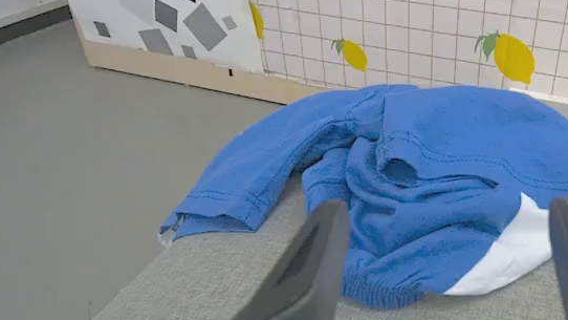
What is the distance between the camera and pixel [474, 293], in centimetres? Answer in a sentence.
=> In camera coordinates, pixel [474, 293] has a depth of 26.2 cm.
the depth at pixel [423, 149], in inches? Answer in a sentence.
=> In camera coordinates, pixel [423, 149] has a depth of 12.2 in.
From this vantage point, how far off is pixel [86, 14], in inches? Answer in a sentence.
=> Pixel [86, 14] appears at a camera distance of 58.0 in.
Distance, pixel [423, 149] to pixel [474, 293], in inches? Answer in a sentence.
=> A straight line from pixel [423, 149] to pixel [474, 293] would be 3.7 in long.
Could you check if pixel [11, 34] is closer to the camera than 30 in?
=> no
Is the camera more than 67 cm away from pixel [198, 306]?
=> no
